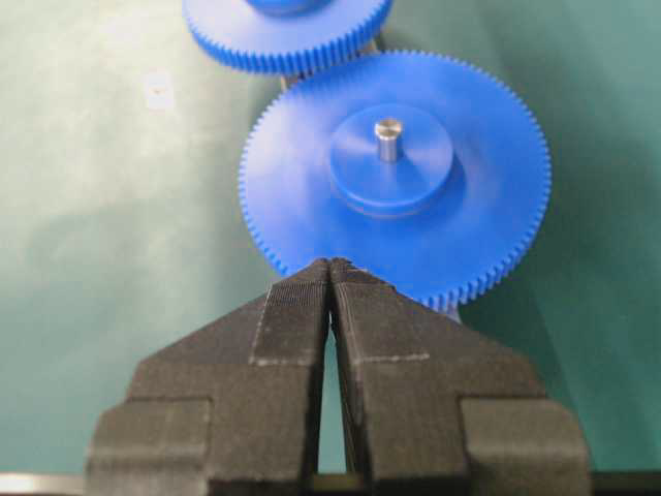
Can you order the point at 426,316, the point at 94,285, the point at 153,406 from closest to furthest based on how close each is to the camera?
the point at 153,406, the point at 426,316, the point at 94,285

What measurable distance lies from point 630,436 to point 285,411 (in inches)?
10.43

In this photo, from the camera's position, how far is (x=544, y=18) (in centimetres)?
42.4

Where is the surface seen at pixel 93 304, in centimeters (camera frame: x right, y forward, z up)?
(-12.4, 35.8, -2.5)

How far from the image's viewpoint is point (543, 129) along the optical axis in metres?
0.385

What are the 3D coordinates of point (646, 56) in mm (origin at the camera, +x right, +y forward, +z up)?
(192, 403, 121)

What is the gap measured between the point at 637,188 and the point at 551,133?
0.056 meters

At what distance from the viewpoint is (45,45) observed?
45.7 cm

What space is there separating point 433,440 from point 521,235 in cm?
23.1

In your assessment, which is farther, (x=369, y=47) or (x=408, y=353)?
(x=369, y=47)

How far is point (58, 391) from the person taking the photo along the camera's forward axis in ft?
1.105

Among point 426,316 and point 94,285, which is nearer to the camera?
point 426,316

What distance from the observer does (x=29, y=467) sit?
0.320 meters

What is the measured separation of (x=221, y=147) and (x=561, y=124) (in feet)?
0.650

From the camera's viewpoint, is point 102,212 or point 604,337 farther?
point 102,212

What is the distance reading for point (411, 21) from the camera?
1.426ft

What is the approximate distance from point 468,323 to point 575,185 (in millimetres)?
102

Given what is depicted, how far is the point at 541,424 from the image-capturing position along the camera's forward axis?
0.079 metres

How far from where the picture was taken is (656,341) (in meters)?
0.320

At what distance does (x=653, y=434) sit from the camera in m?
0.300

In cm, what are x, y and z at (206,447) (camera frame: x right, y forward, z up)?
(-1.4, 7.7, -2.2)

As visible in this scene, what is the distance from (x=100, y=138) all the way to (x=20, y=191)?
0.186 ft

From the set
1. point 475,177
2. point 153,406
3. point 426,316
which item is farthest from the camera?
point 475,177
